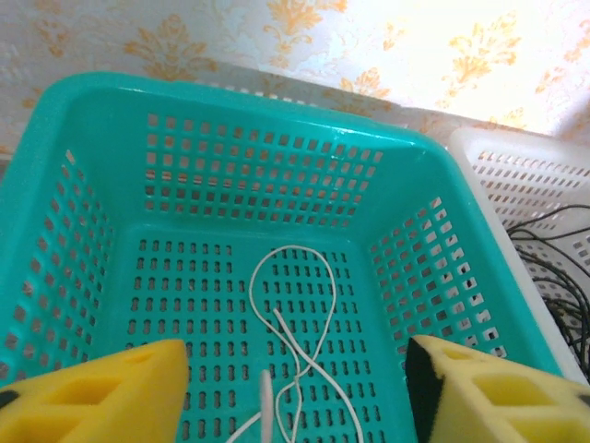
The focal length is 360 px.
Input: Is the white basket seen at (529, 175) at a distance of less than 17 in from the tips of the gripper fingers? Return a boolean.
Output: True
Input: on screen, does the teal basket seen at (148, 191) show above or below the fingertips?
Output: Above
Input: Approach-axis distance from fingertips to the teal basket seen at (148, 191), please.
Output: 17.3 cm
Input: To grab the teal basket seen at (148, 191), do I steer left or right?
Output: Left
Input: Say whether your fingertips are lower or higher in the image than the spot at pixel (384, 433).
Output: Higher
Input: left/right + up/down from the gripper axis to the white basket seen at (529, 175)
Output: Right 22.3 cm; down 3.7 cm
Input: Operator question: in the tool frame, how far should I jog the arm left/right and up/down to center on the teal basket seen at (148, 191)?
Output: Left 10.6 cm; down 2.1 cm
